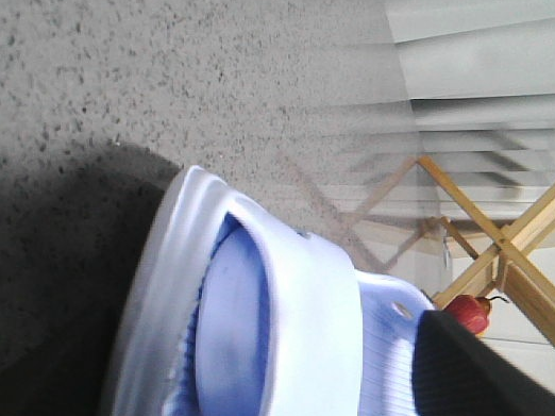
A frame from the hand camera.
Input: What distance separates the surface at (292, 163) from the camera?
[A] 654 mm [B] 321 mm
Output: B
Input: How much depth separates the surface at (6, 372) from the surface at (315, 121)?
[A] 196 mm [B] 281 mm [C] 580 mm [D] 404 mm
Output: B
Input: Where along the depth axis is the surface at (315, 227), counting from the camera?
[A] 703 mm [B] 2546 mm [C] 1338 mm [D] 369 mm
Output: D
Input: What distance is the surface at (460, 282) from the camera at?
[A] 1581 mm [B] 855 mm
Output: B
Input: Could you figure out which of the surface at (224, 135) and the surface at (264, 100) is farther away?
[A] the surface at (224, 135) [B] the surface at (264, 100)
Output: B
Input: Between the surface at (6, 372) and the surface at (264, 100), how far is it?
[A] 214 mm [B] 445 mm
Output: A
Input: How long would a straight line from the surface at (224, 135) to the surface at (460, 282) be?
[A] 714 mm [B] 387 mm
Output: A
